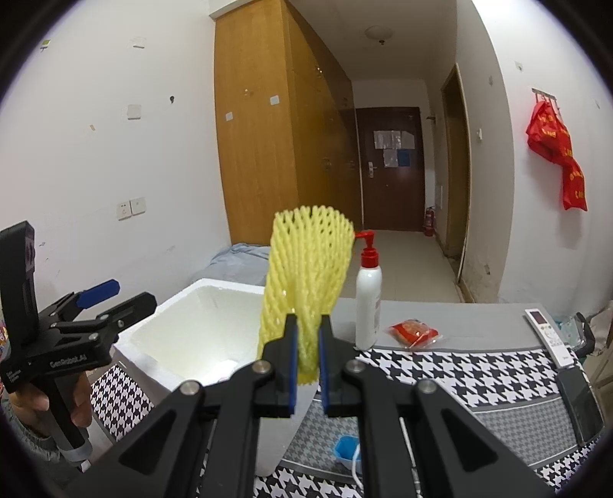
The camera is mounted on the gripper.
which farther the surface at (185, 270) or the surface at (456, 125):
the surface at (456, 125)
closer one (the surface at (245, 264), the surface at (361, 144)):
the surface at (245, 264)
distance from camera to the surface at (259, 263):
1.41 m
closer one (the surface at (472, 323), the surface at (172, 102)):
the surface at (472, 323)
